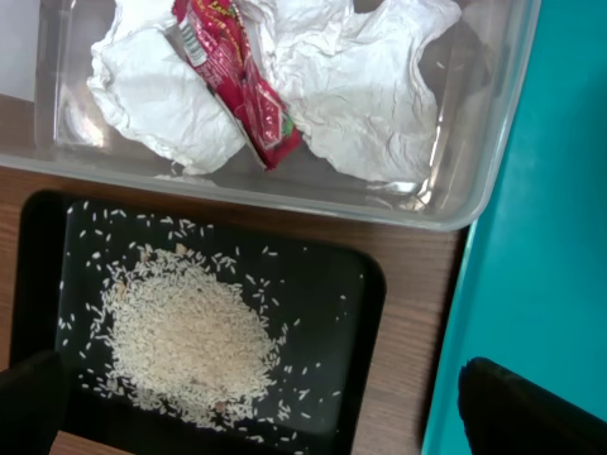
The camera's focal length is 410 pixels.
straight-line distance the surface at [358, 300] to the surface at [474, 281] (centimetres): 8.0
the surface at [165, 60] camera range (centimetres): 28.3
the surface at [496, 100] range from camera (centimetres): 18.8
